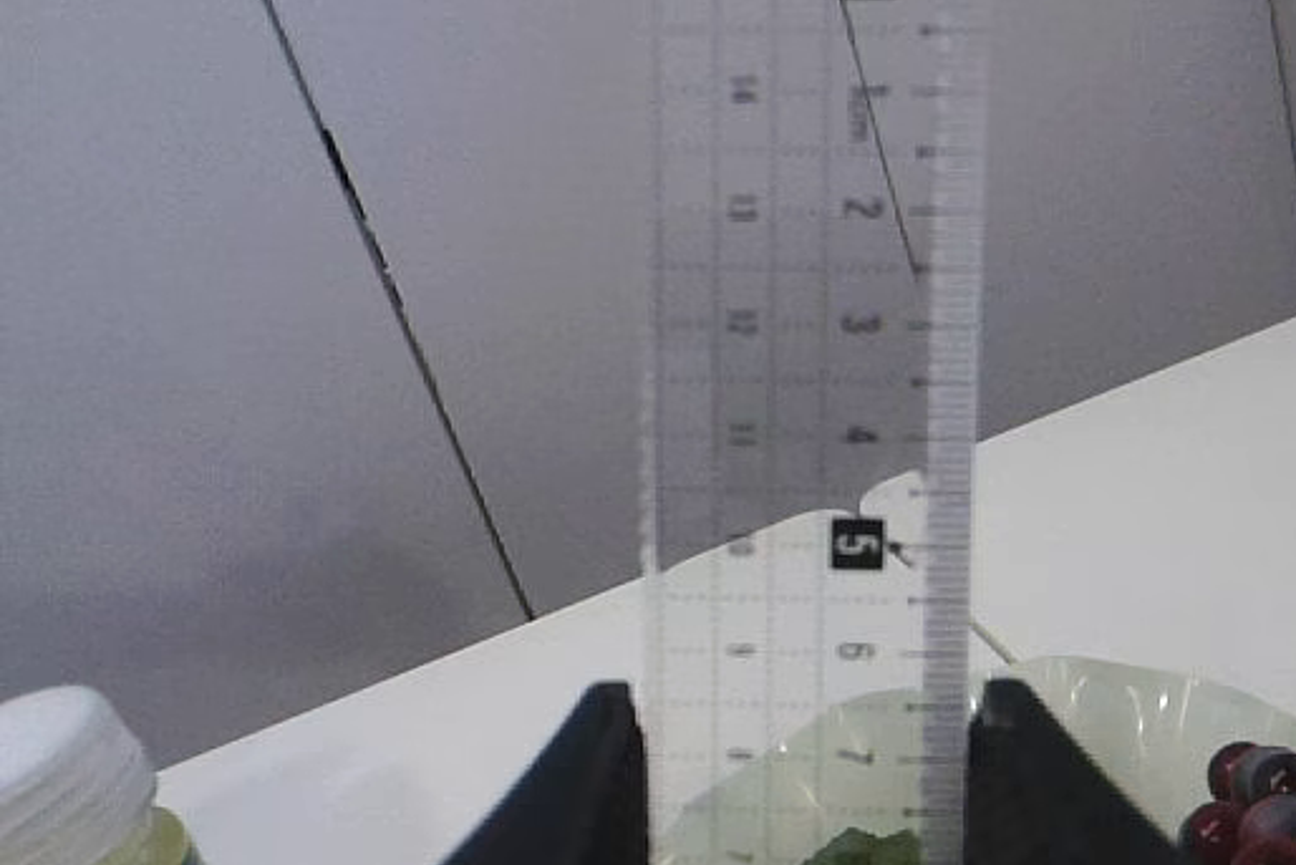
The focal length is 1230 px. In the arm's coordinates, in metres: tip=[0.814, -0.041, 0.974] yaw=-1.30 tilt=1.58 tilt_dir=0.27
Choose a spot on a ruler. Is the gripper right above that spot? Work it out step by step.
Ruler: pixel (810, 356)
Spot straight below the gripper: (799, 715)
Error right in the image ≈ 0.008 m
Error up in the image ≈ 0.010 m
Image right, in the arm's axes = (cos(yaw), sin(yaw)) = (cos(-1.30), sin(-1.30)) = (0.267, -0.964)
Image up, in the arm's axes = (-sin(yaw), cos(yaw)) = (0.964, 0.267)
Move = error right × image right + error up × image up = 0.008 × (0.267, -0.964) + 0.010 × (0.964, 0.267) = (0.012, -0.005) m
Goal = tip + move = (0.814, -0.041) + (0.012, -0.005) = (0.826, -0.046) m
Length of the move = √(0.012² + (-0.005)²) = 0.013 m
Lined up (within 0.02 m)? 0.013 < 0.02, so yes
